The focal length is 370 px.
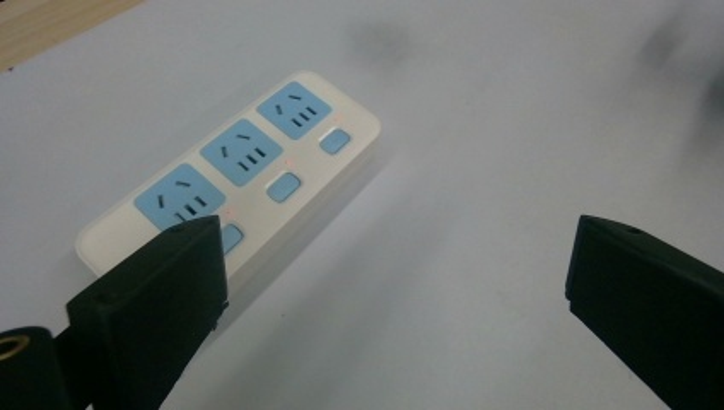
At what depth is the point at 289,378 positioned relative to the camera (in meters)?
0.191

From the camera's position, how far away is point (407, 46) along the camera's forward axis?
30.3cm

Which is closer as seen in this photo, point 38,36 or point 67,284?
point 67,284

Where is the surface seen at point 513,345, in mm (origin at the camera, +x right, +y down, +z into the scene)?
(86, 80, 210)

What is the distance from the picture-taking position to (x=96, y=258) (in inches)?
6.88

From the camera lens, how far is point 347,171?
223 millimetres

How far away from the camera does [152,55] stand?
0.880ft

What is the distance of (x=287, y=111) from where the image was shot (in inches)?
8.81

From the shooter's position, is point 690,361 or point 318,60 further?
point 318,60

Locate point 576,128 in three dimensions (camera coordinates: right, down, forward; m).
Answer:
(0.167, -0.059, 0.287)

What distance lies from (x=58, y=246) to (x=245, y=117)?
0.412 ft

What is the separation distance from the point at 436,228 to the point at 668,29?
1.083 ft

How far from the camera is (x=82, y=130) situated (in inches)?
9.28

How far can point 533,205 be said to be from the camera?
25.2 centimetres

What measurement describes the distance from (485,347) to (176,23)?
0.316 m

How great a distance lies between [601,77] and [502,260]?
0.203m

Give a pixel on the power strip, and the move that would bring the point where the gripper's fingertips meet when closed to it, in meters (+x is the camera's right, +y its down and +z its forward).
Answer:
(231,175), offset (-0.081, -0.024, 0.088)

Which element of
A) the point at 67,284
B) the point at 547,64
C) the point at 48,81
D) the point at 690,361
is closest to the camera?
the point at 690,361
